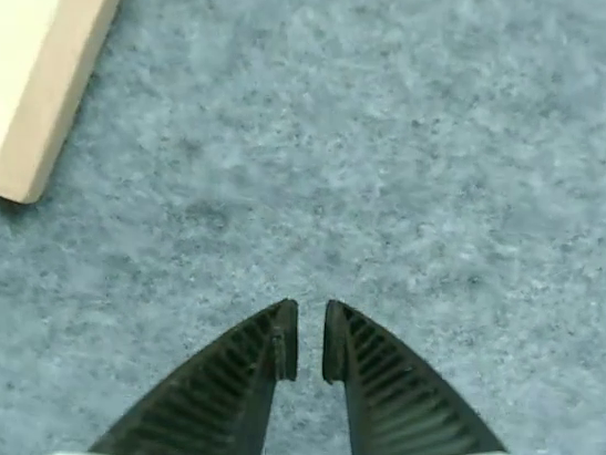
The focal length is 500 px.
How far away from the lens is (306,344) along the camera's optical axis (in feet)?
0.473

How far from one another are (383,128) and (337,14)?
0.033 metres

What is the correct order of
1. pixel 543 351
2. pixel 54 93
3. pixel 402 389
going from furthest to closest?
1. pixel 543 351
2. pixel 54 93
3. pixel 402 389

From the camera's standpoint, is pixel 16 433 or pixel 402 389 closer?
pixel 402 389

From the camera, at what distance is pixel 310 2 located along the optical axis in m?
0.134

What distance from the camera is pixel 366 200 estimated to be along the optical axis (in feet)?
0.460

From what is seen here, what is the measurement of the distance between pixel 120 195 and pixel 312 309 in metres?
0.061

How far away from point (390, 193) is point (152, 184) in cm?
6.5

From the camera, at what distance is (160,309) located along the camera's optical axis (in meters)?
0.140

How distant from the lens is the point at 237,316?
142mm

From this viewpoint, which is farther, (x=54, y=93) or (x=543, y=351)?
(x=543, y=351)

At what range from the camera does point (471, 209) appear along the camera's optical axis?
14.3cm

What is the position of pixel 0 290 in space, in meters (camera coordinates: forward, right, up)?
(0.136, -0.080, -0.017)

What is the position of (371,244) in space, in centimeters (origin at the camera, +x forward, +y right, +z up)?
(14.2, 2.0, -0.5)

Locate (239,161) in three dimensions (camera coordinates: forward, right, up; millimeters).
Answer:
(137, -17, 18)

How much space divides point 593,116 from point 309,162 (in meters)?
0.084

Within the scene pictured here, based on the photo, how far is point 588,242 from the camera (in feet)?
0.479

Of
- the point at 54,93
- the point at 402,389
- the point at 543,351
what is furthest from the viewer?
the point at 543,351

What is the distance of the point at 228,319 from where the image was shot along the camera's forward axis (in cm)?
14.2

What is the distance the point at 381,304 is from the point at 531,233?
1.94 inches

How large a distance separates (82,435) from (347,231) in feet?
0.303

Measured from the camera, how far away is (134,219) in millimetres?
137
